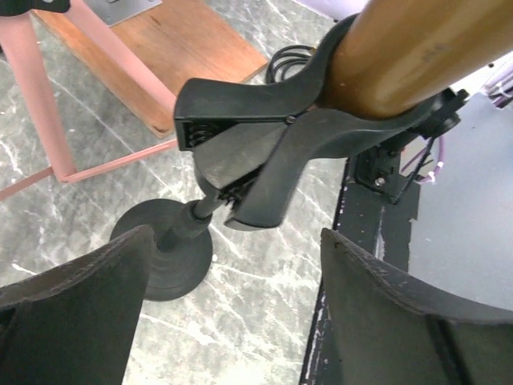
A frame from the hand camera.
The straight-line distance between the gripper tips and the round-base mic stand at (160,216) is 260mm.
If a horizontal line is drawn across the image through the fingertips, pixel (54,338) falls below it.
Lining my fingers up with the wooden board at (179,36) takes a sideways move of 101mm to the left.
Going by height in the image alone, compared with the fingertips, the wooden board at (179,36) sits higher.
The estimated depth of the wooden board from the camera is 502mm.
